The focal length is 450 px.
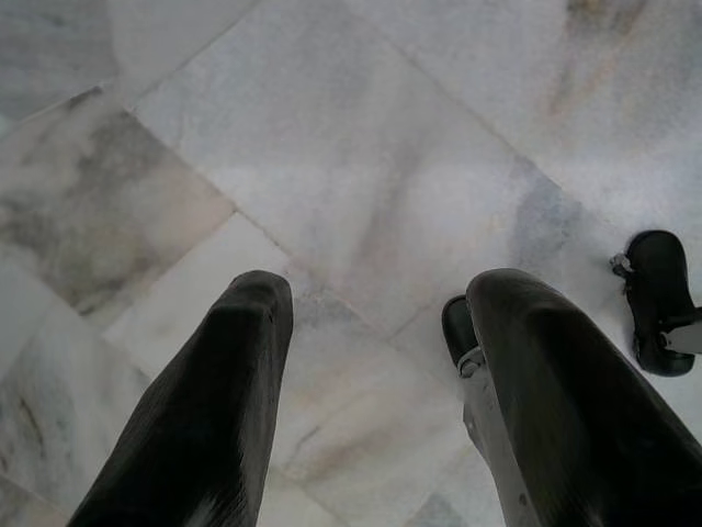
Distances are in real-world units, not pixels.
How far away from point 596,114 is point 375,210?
0.325 metres

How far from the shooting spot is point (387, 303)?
65.3 centimetres

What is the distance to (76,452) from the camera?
0.747 meters

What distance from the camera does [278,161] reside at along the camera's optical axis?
65.4 centimetres

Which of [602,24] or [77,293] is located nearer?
[602,24]

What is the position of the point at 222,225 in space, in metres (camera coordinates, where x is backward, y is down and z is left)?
(-0.672, -0.059, 0.202)

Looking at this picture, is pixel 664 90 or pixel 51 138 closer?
pixel 664 90

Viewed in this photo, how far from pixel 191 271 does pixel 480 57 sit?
1.715 feet

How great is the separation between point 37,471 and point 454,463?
2.306 ft

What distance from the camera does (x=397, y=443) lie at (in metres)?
0.669

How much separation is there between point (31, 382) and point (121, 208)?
1.121 feet

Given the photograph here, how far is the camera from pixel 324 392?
67.5 cm

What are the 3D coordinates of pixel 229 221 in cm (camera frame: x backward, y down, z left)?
(-67.0, -6.5, 19.0)

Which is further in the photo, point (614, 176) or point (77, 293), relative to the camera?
point (77, 293)

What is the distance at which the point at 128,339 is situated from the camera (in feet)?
2.327

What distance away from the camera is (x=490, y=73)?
611 millimetres

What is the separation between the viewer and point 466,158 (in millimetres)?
624
